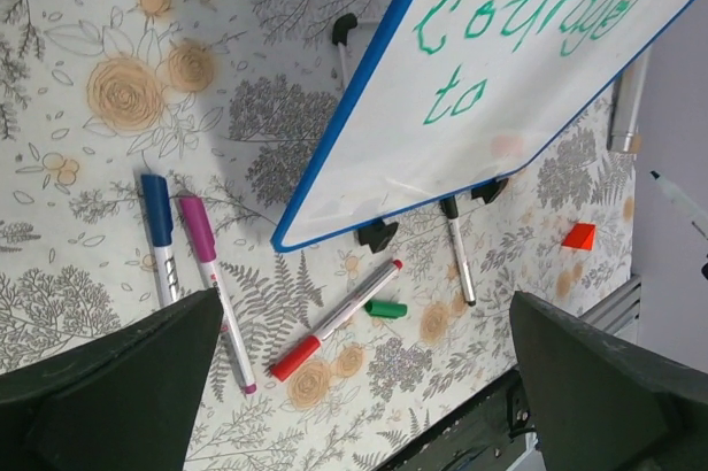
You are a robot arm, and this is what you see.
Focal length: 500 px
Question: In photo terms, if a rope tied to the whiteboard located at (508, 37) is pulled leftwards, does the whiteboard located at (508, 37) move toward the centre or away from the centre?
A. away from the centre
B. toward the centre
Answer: B

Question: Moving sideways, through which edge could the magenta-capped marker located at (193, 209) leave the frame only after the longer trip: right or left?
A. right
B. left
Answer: A

